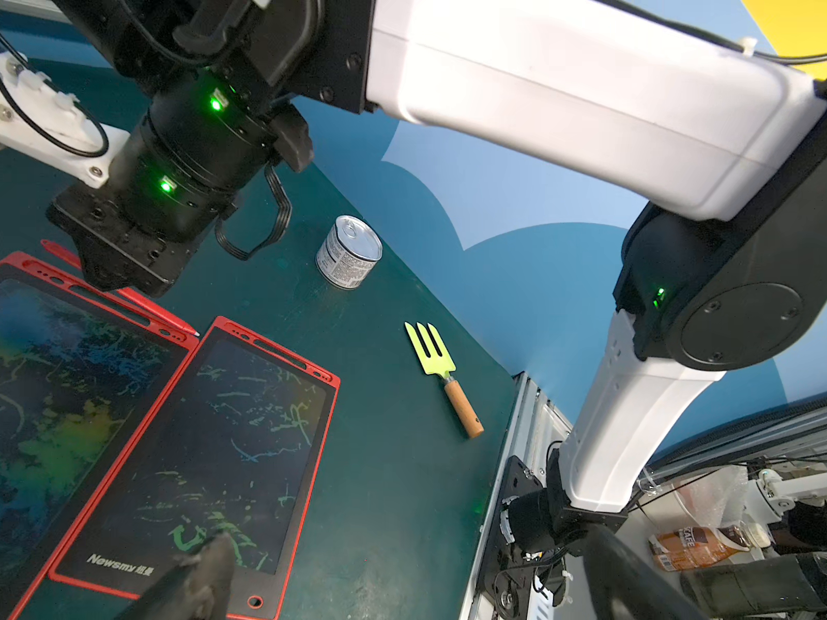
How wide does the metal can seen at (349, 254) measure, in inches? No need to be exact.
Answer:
Roughly 3 in
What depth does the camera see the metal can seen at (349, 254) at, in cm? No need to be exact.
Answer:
Roughly 44 cm
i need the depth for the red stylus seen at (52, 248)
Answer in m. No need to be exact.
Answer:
Roughly 0.29 m
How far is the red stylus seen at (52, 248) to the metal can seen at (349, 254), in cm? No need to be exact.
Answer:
Roughly 27 cm
